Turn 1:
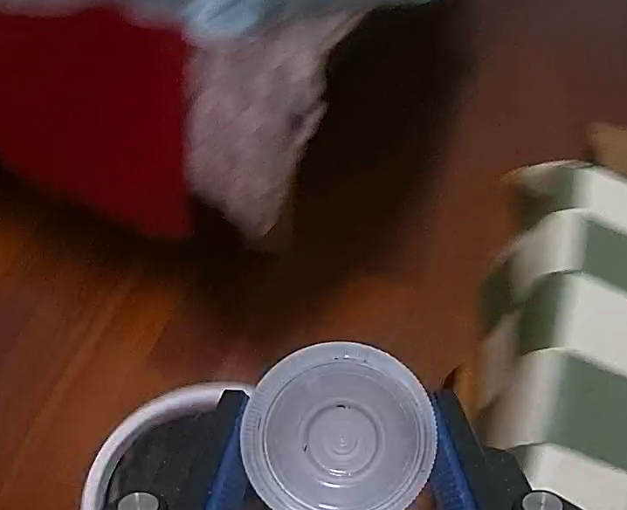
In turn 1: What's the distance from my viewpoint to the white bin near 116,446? 497 mm
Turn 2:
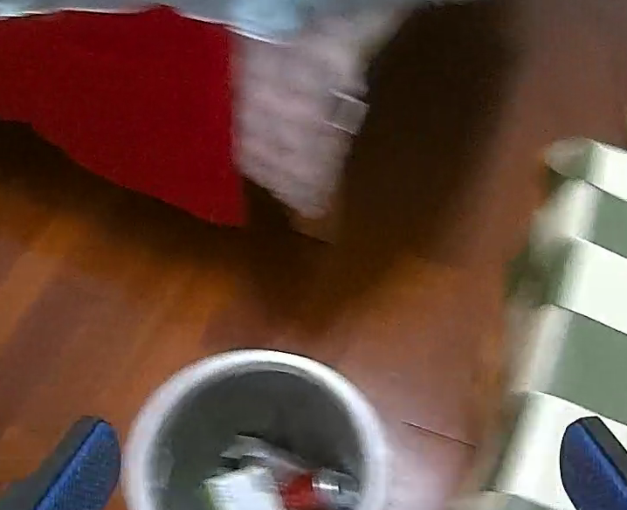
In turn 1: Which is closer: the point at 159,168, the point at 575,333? the point at 575,333
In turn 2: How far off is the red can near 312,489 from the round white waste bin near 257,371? 164 mm
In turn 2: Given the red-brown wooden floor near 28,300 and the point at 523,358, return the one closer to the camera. the point at 523,358
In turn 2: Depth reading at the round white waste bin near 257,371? 583 mm
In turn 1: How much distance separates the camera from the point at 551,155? 1203 mm
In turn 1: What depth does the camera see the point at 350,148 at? 1172 mm
